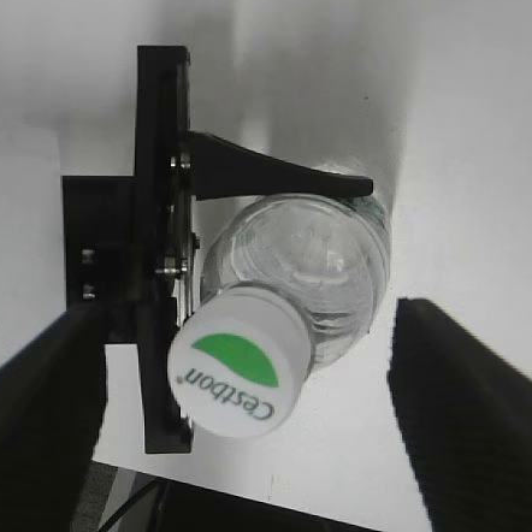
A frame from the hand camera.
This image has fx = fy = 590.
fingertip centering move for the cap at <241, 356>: 0.2 centimeters to the left, 1.1 centimeters down.
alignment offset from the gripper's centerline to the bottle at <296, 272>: 1.7 centimeters to the right, 2.3 centimeters down.
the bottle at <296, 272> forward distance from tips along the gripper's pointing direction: 7.0 centimeters.
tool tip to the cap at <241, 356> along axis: 1.1 centimeters.
